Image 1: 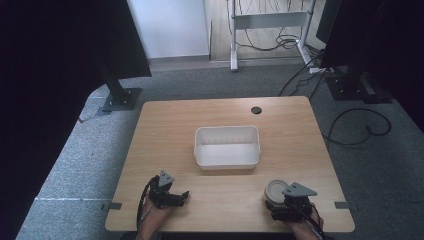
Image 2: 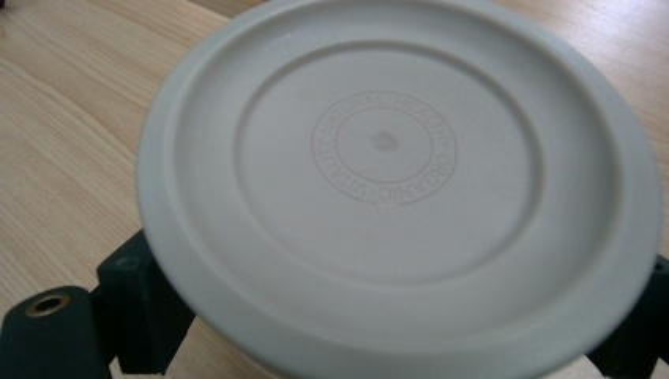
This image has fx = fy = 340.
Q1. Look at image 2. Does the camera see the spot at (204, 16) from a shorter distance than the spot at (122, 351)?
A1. Nope.

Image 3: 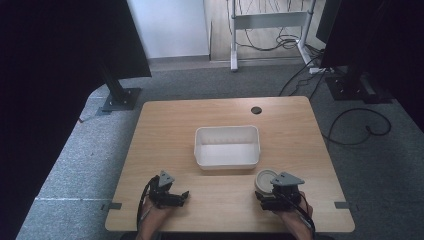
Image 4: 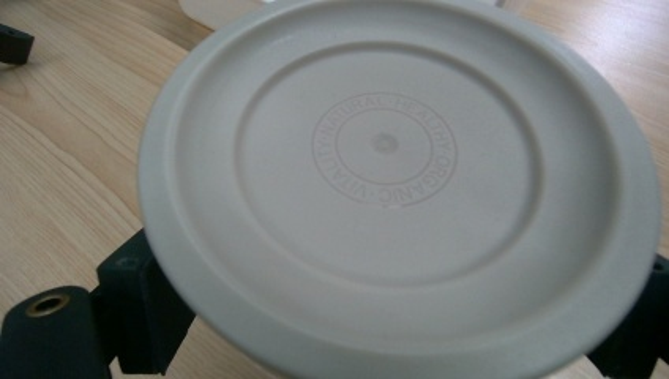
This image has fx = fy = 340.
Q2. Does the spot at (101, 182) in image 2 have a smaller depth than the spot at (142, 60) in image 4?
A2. Yep.

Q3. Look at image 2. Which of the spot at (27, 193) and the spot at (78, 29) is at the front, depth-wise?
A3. The spot at (27, 193).

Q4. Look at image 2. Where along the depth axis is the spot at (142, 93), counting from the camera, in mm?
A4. 186 millimeters.

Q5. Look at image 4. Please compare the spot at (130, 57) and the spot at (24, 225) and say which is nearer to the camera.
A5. The spot at (24, 225).

